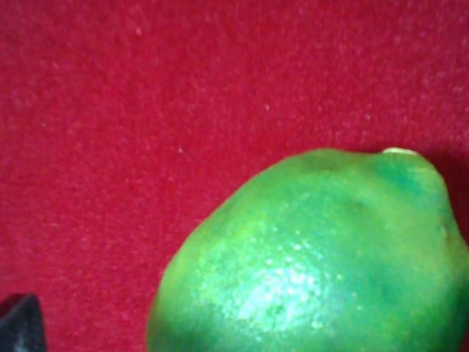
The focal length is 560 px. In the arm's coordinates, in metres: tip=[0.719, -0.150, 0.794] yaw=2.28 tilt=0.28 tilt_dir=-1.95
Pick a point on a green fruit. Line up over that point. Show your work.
Green fruit: pixel (322, 292)
Where the gripper would land: (252, 326)
Gap right in the image: about 0.015 m
Gap up in the image: about 0.011 m
Image right, in the arm's axes = (cos(yaw), sin(yaw)) = (cos(2.28), sin(2.28)) = (-0.651, 0.759)
Image up, in the arm's axes = (-sin(yaw), cos(yaw)) = (-0.759, -0.651)
Move = gap right * image right + gap up * image up = 0.015 * (-0.651, 0.759) + 0.011 * (-0.759, -0.651) = (-0.018, 0.004) m
New position = tip + move = (0.719, -0.150) + (-0.018, 0.004) = (0.701, -0.146) m
Distance to move = sqrt((-0.018)^2 + 0.004^2) = 0.018 m
Lined up already (within 0.02 m)? 0.018 < 0.02, so yes
